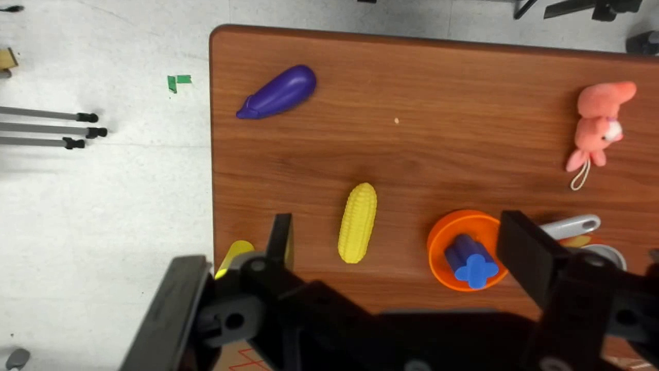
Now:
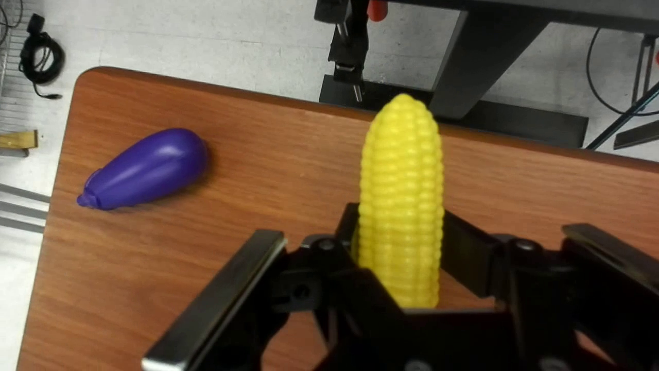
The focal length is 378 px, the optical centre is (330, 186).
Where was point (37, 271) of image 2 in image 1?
[217, 159]
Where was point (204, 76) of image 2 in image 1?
out of view
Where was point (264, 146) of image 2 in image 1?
[345, 67]
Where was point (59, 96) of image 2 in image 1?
[21, 7]
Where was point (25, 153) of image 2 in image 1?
[9, 74]
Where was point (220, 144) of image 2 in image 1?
[317, 69]
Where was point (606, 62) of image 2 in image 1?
out of view
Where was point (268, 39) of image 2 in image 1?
out of view
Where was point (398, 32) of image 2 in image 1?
out of view
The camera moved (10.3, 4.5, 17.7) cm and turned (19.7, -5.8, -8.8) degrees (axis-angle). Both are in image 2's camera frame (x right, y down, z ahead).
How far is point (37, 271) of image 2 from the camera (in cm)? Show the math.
Match in image 1: (217, 159)
Lens distortion: small
Without the rotation = (217, 159) rotated by (-19.7, 5.8, 8.8) degrees = (251, 276)
Shift in x = 251 - 37 = 214 px
Pixels from centre = 251 - 330 = -79 px
Depth = (focal length * move right - pixels from centre * move ahead) / shift = (378 * 10.3 - (-79) * 17.7) / 214 = (3893.4 - (-1398.3)) / 214 = 5291.7 / 214 = 24.7 cm
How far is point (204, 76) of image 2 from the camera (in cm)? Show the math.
Match in image 1: out of view, so can't triangulate
Estimated depth ≈ 108.5 cm
